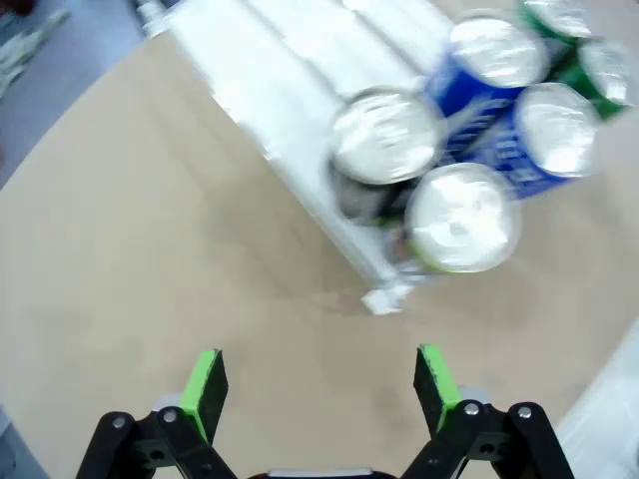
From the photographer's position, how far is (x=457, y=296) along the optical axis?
0.28 meters

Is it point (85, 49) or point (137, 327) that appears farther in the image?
point (85, 49)

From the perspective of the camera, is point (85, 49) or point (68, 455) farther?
point (85, 49)

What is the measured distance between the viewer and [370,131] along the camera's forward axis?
16.5cm

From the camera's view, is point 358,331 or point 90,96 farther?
point 90,96

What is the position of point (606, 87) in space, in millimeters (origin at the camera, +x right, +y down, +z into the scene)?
(166, -90, 146)

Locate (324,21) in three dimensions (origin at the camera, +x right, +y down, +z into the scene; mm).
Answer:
(4, -211, 300)

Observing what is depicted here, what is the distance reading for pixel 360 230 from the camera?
280mm

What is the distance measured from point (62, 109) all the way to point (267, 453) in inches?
67.87

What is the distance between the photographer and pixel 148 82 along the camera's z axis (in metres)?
0.31

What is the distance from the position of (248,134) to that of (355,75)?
0.355ft

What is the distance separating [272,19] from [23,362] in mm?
447

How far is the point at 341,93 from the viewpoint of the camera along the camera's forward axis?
291 mm

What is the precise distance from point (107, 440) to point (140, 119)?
306 millimetres

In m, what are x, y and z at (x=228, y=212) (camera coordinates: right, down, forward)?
(-0.077, -0.024, 0.290)

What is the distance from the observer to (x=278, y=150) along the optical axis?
0.29m

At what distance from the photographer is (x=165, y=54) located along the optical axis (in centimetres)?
30.9

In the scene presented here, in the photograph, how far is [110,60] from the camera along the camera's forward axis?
1299 millimetres

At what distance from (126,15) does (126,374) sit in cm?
181.0

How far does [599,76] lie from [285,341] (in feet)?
0.96

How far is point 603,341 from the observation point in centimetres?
27.3
